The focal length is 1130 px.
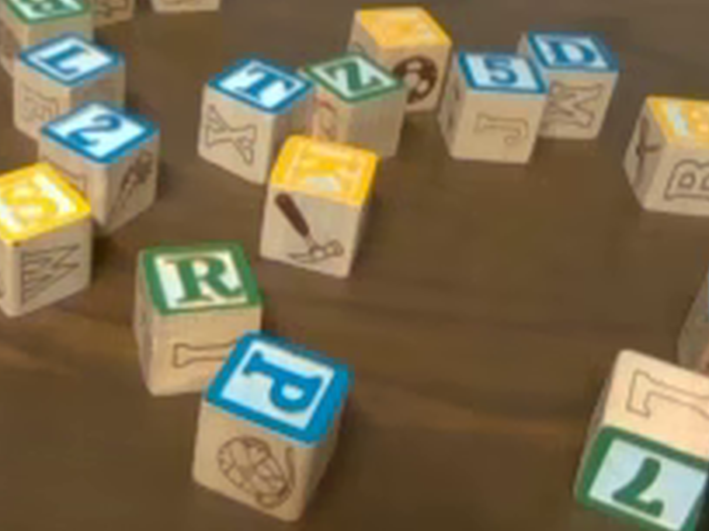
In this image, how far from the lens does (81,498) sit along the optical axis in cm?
28.6

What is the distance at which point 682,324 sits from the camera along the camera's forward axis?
38.7 centimetres

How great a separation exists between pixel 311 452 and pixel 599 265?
16.1 centimetres

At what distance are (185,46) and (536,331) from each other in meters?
0.200

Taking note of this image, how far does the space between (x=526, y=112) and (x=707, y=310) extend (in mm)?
113

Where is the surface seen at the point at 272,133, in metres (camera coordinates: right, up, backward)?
(-0.029, 0.046, -0.390)

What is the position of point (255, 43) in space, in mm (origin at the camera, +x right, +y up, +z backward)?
(-44, 97, -487)

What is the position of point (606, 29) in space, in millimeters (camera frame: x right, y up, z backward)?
(113, 110, -546)

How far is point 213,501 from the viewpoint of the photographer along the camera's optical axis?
294mm

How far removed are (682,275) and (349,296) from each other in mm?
117

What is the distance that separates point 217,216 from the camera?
38.8 cm

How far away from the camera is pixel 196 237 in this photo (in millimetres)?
375

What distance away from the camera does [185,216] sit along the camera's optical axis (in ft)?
1.263

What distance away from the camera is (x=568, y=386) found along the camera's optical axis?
35.3cm

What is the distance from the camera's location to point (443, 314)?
1.206ft

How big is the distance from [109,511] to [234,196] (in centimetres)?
14.4

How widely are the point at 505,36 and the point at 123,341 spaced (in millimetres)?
267

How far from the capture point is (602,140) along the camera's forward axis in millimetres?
468
